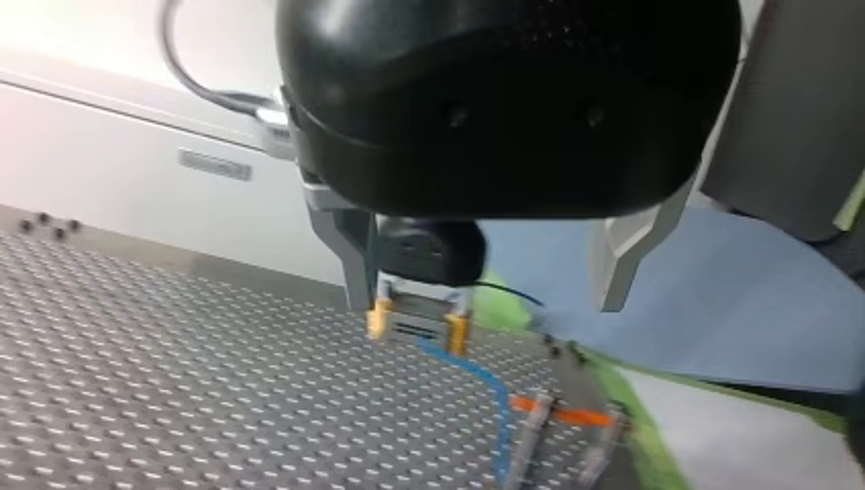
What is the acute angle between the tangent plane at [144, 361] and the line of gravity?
90 deg
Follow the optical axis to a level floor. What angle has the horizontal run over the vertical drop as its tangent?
75 deg
